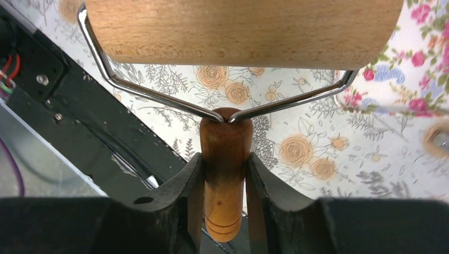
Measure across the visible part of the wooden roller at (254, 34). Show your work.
True span ≈ 9.3 cm
Opposite edges: (96, 34), (390, 34)
Span in the image = 390 - 96 = 294 px
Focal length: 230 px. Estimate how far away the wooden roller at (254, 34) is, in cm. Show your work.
Depth = focal length * true span / span in the image = 230 * 9.3 / 294 = 7.3 cm
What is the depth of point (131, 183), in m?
0.328
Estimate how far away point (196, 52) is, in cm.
7.4
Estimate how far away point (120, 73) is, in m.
0.313
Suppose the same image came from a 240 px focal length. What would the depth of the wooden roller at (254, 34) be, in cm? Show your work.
Depth = focal length * true span / span in the image = 240 * 9.3 / 294 = 7.6 cm
